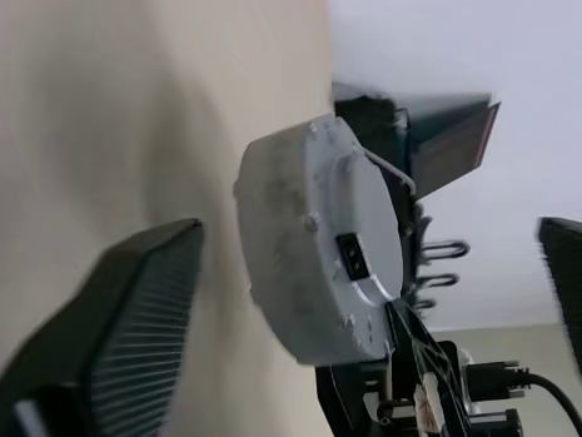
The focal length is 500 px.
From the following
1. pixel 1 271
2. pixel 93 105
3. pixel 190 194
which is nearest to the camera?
pixel 1 271

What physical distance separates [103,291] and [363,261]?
0.080 metres

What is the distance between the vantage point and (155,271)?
0.258 ft

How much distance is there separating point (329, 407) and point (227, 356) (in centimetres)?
4.9

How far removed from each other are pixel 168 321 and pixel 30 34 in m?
0.098

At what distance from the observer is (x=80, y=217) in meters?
0.145

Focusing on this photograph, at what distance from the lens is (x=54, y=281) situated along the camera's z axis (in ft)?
0.443

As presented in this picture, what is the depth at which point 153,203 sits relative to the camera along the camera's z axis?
177 millimetres

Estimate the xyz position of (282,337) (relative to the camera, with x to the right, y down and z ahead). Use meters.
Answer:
(-0.002, 0.032, 0.135)

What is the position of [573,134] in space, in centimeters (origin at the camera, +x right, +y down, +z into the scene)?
(48.1, -14.3, 79.3)

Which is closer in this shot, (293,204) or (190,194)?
(293,204)

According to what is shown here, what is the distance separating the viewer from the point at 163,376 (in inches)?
3.21

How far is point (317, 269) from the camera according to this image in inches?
4.91

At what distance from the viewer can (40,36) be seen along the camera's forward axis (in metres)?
0.139

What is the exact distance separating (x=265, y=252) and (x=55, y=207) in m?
0.058

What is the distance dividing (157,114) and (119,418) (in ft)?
0.454

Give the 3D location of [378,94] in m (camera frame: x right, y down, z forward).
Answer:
(0.141, -0.200, 0.776)

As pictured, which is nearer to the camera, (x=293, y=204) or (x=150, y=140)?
(x=293, y=204)

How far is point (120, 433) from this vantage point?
0.068 metres

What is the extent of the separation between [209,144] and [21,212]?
0.105 meters

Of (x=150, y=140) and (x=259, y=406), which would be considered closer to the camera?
(x=150, y=140)

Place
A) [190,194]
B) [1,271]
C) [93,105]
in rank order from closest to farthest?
[1,271]
[93,105]
[190,194]

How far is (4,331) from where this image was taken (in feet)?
0.395
